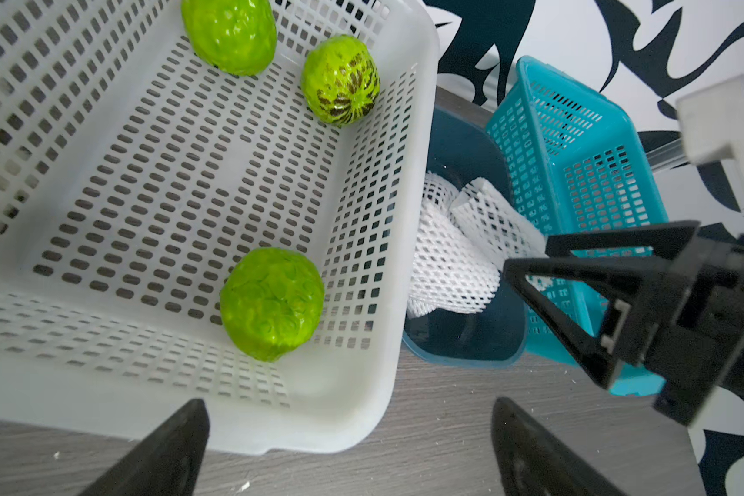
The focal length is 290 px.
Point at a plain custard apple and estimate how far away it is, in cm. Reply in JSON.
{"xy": [229, 33], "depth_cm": 23.3}
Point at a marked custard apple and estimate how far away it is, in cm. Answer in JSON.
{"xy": [341, 80], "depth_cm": 25.9}
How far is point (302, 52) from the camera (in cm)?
30.8
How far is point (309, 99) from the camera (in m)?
0.276
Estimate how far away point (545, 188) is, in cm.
29.9
